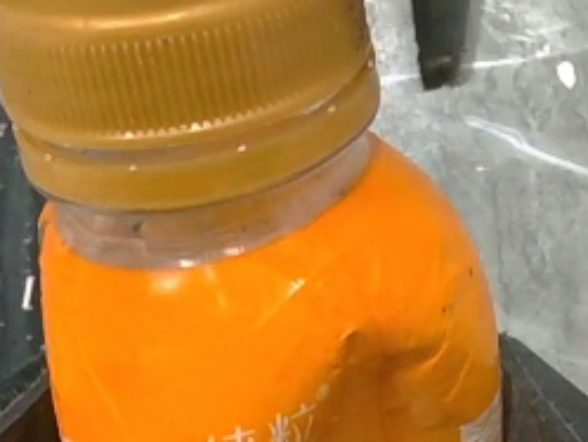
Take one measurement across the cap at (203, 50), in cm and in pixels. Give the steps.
Physical size ~ 3.6 cm
Endpoints: (0, 91), (363, 18)
Size in pixels = sqrt((363 - 0)**2 + (91 - 18)**2) = 370 px
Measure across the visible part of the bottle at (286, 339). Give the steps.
Physical size ~ 5.2 cm
Endpoints: (54, 384), (490, 301)
Size in pixels = sqrt((490 - 54)**2 + (384 - 301)**2) = 444 px
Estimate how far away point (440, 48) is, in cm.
10.0
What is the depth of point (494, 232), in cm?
28.0
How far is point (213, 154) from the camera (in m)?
0.086
